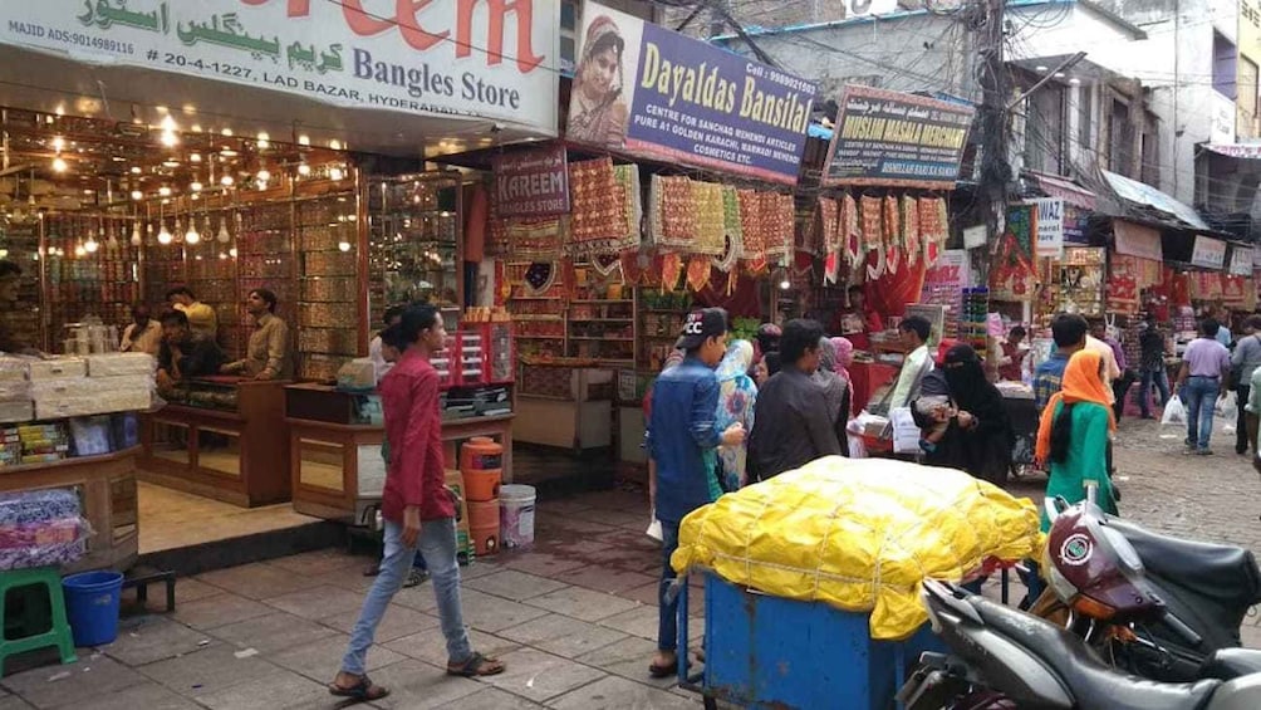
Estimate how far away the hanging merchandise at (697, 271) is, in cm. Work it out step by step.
Edges: (700, 254), (697, 292)
Real span ≈ 35.1 cm
Apparent span = √((700 − 697)² + (292 − 254)²) = 38 px
Focal length ≈ 980 px
Depth = focal length × real span ÷ apparent span = 980 × 35.1 ÷ 38 = 905.2 cm
